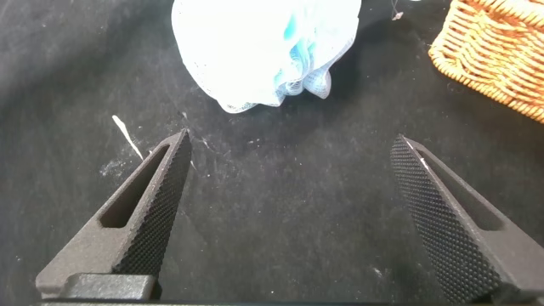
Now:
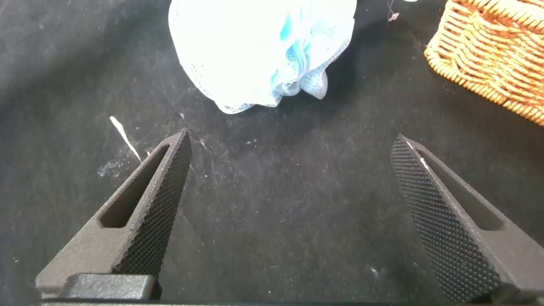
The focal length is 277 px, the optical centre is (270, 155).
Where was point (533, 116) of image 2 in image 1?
[539, 117]
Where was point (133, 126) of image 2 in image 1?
[135, 125]
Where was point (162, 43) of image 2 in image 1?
[165, 42]
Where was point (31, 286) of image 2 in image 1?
[33, 285]
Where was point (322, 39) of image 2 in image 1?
[326, 38]
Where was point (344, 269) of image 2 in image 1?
[347, 270]
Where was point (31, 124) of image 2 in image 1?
[33, 123]
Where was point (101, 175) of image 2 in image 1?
[103, 174]
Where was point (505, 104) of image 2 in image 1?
[510, 105]
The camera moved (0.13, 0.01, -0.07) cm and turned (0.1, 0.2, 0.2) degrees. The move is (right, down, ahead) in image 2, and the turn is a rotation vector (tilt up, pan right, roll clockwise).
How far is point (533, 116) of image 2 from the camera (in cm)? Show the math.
Match in image 1: (539, 117)
Lens distortion: small
Corrected for the turn = (539, 117) rotated by (-0.1, -0.2, -0.2) degrees = (537, 117)
Parallax in x = 537 - 533 = 4 px, too small to triangulate
Estimated depth ≈ 17.4 cm
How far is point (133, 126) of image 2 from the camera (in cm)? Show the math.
Match in image 1: (135, 125)
Lens distortion: small
Corrected for the turn = (135, 125) rotated by (-0.1, -0.2, -0.2) degrees = (134, 126)
Parallax in x = 134 - 133 = 1 px, too small to triangulate
Estimated depth ≈ 27.6 cm
